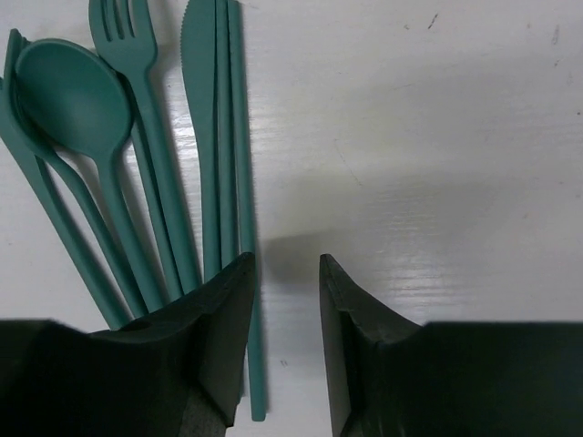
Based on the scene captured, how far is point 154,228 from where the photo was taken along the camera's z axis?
15.7 centimetres

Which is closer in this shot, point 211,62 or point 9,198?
point 211,62

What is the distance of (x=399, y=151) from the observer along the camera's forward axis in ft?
0.483

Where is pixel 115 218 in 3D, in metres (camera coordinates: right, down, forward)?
(-0.081, 0.001, 0.156)

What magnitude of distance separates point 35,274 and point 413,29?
200 mm

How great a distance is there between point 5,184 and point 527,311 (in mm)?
243

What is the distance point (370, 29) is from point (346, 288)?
10.0 centimetres

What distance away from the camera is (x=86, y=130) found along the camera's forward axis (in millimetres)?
146

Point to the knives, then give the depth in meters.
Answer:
(219,137), 0.148 meters

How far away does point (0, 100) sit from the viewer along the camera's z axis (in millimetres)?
148

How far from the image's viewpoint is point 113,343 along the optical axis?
4.1cm

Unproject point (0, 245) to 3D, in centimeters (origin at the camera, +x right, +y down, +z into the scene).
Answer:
(-14.1, 1.4, 16.7)

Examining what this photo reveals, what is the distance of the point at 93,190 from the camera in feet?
0.518

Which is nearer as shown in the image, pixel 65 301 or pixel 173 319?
pixel 173 319

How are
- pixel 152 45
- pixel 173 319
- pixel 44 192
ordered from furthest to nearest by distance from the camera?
pixel 44 192 → pixel 152 45 → pixel 173 319

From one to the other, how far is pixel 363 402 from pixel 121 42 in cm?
14.3

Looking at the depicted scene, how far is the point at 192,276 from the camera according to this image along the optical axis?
162mm

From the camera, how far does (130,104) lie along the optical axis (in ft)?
0.469
